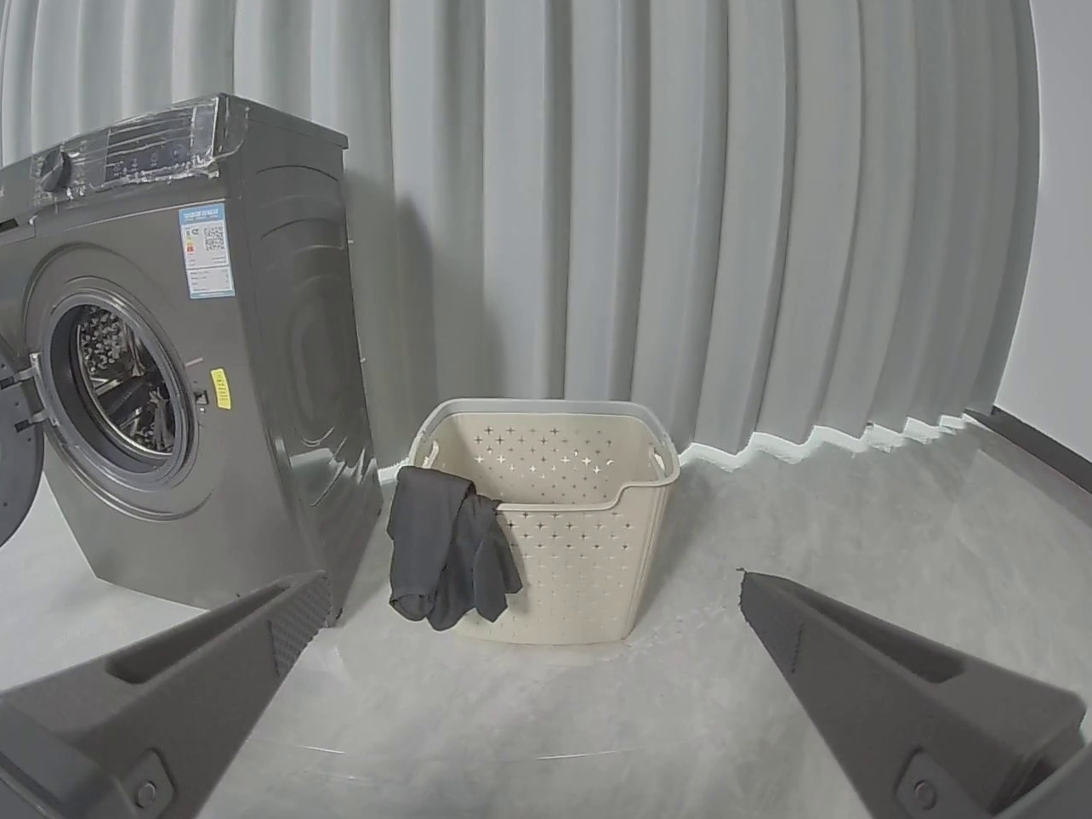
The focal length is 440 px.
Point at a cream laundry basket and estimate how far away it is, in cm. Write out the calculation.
Position in the image: (578, 476)
Edges: (539, 642), (545, 400)
Apparent size = sqrt((545 - 539)**2 + (642 - 400)**2) = 242 px
Actual size ~ 42.5 cm
Distance = focal length * actual size / apparent size = 440 * 42.5 / 242 = 77.3 cm
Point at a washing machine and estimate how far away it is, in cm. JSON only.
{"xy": [164, 358], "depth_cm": 50.0}
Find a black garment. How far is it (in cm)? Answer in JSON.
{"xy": [453, 558], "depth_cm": 54.9}
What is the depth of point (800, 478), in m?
1.110
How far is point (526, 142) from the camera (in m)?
0.932
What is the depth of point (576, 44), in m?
0.876
